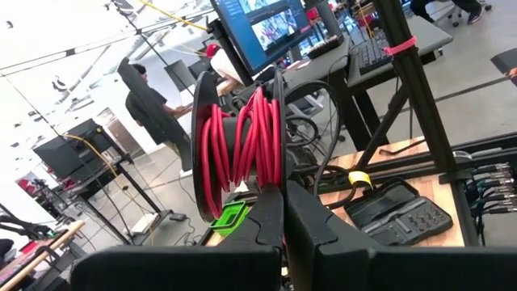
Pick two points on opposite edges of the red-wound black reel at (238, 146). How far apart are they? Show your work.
Real span ≈ 3.9 cm
Endpoints: (192, 147), (285, 146)
Span in the image = sqrt((285 - 192)^2 + (147 - 146)^2) = 93 px
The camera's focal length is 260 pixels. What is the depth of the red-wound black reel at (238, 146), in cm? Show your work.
Depth = focal length * real span / span in the image = 260 * 3.9 / 93 = 10.9 cm
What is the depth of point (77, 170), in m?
2.608
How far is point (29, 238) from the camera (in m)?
2.456
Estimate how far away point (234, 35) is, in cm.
99.9
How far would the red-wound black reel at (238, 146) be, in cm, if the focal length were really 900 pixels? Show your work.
Depth = focal length * real span / span in the image = 900 * 3.9 / 93 = 37.7 cm
